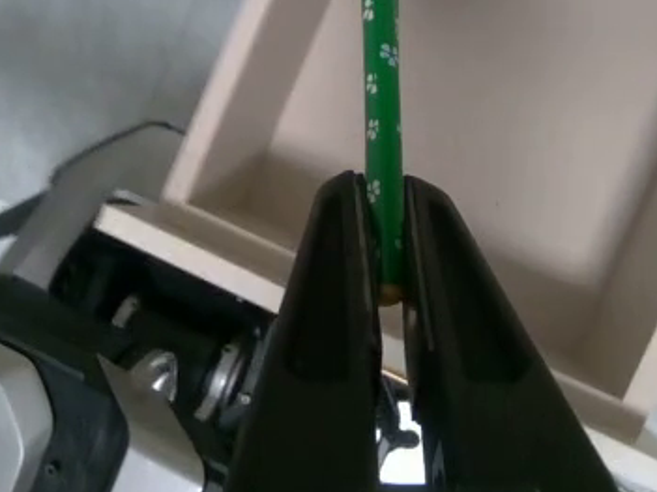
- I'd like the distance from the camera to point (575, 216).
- Approximately 530 mm
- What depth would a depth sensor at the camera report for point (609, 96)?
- Approximately 506 mm
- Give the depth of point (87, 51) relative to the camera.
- Approximately 960 mm
